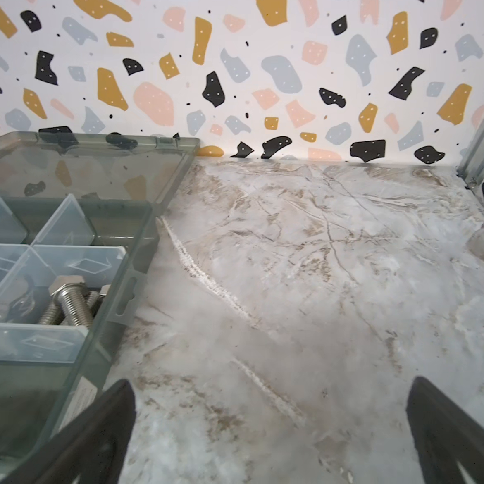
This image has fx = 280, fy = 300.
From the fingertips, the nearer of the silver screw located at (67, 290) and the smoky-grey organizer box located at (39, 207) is the silver screw.
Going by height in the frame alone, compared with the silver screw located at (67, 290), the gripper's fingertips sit lower.
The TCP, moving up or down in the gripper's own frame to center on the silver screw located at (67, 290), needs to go 45 mm down.
